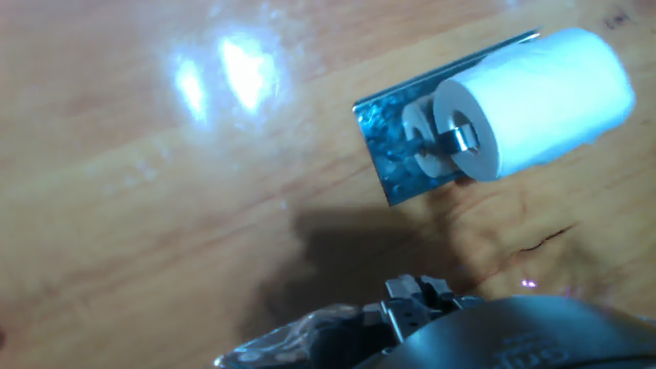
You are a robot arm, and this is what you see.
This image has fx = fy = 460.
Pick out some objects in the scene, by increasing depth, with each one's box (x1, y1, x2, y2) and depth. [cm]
white paper roll: [434, 29, 634, 181], 31.7 cm
metal toilet paper holder: [353, 29, 540, 206], 41.5 cm
white paper roll: [402, 95, 458, 178], 41.8 cm

